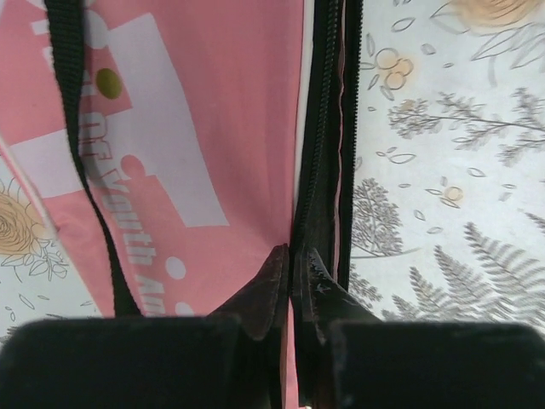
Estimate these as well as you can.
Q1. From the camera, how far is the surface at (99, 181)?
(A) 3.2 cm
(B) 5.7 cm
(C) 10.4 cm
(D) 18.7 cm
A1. (D) 18.7 cm

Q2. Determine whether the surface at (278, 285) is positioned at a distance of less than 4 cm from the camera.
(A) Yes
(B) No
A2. (B) No

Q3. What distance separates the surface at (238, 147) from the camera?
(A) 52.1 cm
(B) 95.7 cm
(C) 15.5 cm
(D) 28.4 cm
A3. (C) 15.5 cm

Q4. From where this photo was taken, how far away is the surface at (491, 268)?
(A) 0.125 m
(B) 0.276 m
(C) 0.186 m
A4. (C) 0.186 m

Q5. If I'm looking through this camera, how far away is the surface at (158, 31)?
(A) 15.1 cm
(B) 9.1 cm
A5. (A) 15.1 cm

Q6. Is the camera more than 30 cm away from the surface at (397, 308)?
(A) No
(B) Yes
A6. (A) No

